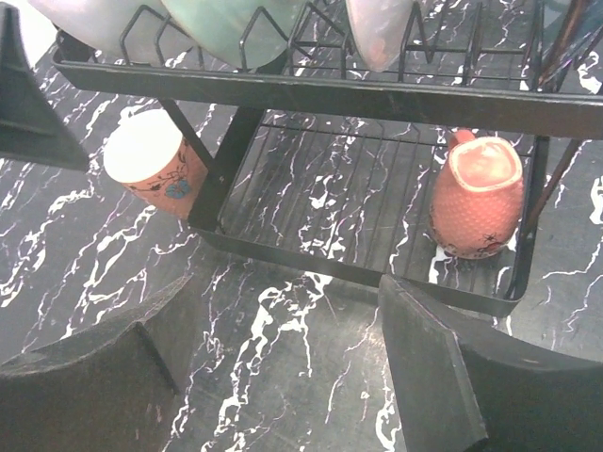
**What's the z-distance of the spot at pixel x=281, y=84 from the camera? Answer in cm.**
16.6cm

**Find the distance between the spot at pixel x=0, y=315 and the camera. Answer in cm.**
45.9cm

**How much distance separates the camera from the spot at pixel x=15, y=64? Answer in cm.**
27.3cm

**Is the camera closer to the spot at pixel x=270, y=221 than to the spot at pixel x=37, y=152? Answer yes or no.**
no

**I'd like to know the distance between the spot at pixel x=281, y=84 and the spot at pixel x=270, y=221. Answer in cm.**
26.9cm

